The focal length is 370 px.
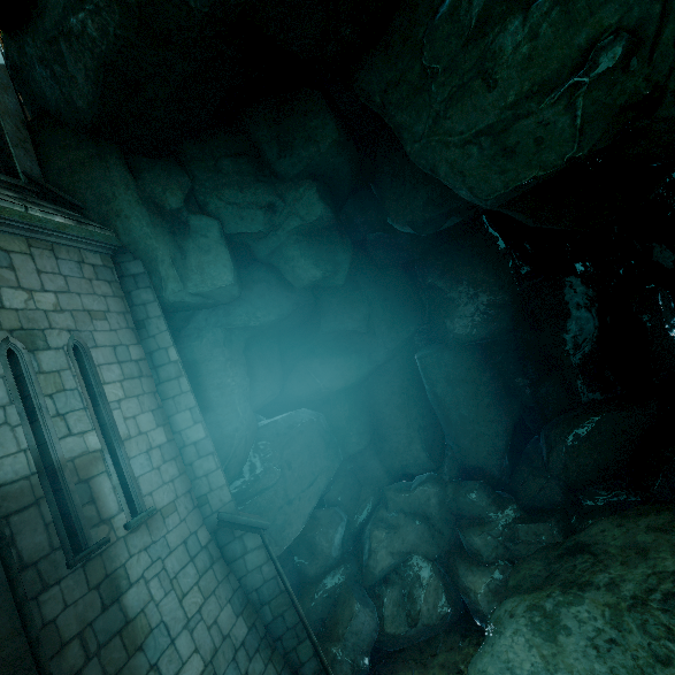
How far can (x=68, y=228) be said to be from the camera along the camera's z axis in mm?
6398

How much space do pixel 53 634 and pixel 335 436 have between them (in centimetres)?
1102

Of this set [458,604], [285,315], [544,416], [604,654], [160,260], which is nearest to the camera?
[604,654]

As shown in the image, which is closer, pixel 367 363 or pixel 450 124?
pixel 450 124

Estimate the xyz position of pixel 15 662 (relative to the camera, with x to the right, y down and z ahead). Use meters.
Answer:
(-3.01, 3.03, 3.41)

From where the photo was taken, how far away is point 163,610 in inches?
215

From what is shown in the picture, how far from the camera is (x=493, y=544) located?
13.1 m

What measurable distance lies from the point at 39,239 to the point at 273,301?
5.30 m

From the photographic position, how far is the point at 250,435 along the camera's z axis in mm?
9466

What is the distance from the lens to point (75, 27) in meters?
5.63

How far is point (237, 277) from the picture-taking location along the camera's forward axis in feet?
27.7

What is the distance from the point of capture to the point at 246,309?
9.36 m

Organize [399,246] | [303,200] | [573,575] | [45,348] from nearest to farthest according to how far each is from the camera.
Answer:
[45,348]
[573,575]
[303,200]
[399,246]

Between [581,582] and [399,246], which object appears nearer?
[581,582]

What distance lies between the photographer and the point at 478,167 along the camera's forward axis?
6931 mm

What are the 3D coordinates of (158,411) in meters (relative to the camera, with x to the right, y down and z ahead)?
(-3.42, 1.39, 6.92)

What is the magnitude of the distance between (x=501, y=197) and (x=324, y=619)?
1401cm

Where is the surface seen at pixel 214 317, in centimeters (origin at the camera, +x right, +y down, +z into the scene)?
(-298, -49, 879)

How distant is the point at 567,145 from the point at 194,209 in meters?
7.12

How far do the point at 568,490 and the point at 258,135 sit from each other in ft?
48.2

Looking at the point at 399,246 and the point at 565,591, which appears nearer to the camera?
the point at 565,591

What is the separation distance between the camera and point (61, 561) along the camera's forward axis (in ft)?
14.9

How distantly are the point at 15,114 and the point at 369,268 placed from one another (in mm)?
10242
